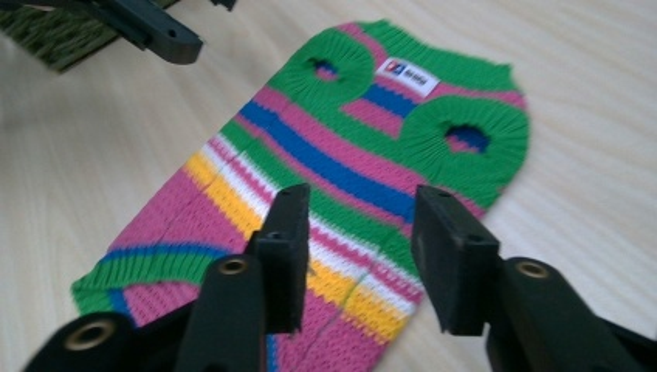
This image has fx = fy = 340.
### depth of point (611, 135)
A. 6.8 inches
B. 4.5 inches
A.

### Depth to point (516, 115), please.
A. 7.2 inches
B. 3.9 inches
A.

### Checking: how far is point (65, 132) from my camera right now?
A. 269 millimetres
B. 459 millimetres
A.

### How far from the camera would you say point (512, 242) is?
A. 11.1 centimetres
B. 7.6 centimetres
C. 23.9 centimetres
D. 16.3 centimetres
D.

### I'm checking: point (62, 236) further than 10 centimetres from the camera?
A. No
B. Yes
B.

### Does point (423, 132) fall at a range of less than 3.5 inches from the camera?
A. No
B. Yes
A.

